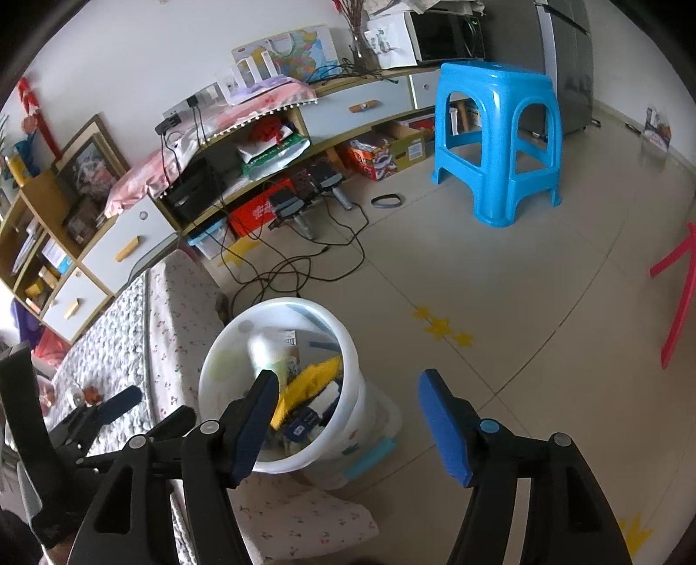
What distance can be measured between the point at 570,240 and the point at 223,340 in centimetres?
90.5

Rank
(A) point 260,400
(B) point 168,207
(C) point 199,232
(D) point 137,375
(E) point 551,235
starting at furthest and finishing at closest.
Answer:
(C) point 199,232 → (B) point 168,207 → (E) point 551,235 → (D) point 137,375 → (A) point 260,400

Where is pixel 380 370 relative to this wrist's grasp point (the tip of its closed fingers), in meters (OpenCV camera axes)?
(0.064, 0.099, 0.418)

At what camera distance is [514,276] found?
583mm

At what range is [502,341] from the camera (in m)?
0.507

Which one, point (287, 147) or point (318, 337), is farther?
point (287, 147)

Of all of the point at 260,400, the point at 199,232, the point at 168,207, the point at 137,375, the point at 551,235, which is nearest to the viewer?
the point at 260,400

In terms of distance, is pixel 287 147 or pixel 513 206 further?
pixel 287 147

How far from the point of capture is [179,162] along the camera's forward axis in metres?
0.615

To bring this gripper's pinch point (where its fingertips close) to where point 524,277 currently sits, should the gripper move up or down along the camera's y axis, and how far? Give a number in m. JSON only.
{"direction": "up", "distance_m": 0.107}

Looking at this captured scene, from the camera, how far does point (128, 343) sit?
0.335 meters

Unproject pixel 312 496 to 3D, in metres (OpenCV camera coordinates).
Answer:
(-0.050, 0.256, 0.290)

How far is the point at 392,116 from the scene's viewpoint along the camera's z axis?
34.11 inches

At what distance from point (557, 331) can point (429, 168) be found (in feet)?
2.563

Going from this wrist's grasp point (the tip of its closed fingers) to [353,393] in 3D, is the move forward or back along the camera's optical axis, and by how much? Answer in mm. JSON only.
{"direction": "forward", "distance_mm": 89}

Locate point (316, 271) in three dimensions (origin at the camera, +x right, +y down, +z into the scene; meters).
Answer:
(-0.096, -0.096, 0.754)

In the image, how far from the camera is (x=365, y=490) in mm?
417

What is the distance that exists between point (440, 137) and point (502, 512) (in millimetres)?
943

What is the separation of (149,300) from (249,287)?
0.410 metres

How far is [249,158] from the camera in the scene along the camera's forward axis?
773 mm

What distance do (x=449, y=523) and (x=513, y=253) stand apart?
661mm

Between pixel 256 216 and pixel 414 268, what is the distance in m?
0.624

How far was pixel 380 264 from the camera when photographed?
27.97 inches

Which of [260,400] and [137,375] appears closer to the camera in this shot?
[260,400]

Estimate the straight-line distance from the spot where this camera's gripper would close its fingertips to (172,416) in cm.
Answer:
13.3

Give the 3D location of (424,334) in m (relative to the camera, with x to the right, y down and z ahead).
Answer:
(0.164, 0.063, 0.568)

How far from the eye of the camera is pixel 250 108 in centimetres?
65.7
